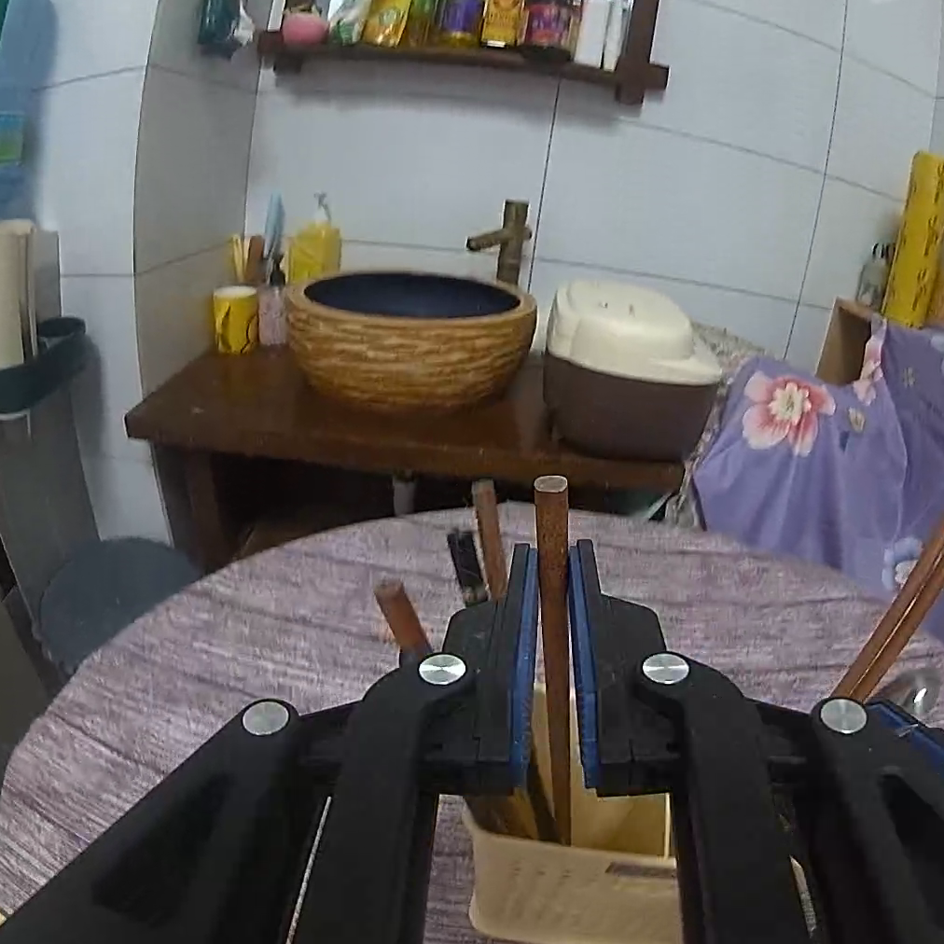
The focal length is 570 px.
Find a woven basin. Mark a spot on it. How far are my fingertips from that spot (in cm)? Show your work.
Where the fingertips would meet: pixel (552, 562), depth ≈ 13.1 cm
Woven basin: pixel (413, 338), depth ≈ 68.3 cm
Ahead = object depth − fingertip depth = 68.3 − 13.1 = 55.2 cm
Right of the fingertips ≈ -17.1 cm
Down from the fingertips ≈ -12.7 cm
Total distance = √(ahead² + right² + down²) = √(55.2² + (-17.1)² + (-12.7)²) = 59.2 cm
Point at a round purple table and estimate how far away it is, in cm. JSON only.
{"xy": [255, 683], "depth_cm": 32.8}
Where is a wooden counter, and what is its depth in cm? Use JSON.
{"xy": [329, 422], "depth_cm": 72.1}
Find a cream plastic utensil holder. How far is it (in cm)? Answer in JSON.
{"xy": [567, 884], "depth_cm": 15.3}
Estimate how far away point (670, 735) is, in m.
0.067
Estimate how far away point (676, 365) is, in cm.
67.7
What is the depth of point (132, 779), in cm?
22.4
